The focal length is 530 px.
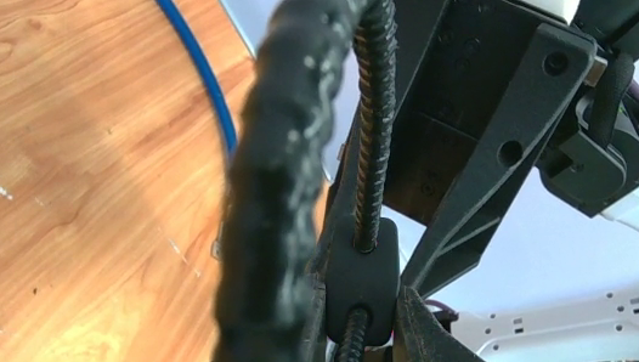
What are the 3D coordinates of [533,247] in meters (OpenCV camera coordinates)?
(0.336, 0.103, 0.792)

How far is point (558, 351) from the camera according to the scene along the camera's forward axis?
0.449 m

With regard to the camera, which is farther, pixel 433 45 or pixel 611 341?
pixel 611 341

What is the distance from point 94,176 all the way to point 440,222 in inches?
12.24

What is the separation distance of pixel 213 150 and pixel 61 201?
0.603 feet

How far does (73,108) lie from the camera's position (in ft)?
1.355

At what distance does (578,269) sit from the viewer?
0.786 m

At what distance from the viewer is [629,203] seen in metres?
0.310

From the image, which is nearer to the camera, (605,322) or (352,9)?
(352,9)

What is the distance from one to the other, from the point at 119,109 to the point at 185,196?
89 millimetres

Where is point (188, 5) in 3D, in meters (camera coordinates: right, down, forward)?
(-0.137, -0.185, 0.587)

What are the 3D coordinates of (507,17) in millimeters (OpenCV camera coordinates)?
(65, -56, 180)

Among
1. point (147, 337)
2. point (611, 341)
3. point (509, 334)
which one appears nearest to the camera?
point (147, 337)

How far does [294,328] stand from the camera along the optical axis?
5.1 cm

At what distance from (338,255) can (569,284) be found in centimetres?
79.2

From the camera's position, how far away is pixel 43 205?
1.190 ft

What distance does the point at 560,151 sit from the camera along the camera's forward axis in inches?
10.63

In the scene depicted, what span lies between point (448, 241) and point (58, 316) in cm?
27.4

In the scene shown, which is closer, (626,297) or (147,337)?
(147,337)

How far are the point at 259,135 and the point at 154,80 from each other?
0.477 metres

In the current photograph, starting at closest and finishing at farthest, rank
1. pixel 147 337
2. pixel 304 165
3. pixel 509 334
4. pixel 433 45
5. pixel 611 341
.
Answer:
pixel 304 165 → pixel 433 45 → pixel 147 337 → pixel 611 341 → pixel 509 334

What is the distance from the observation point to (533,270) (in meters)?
0.811

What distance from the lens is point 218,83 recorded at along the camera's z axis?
0.566m
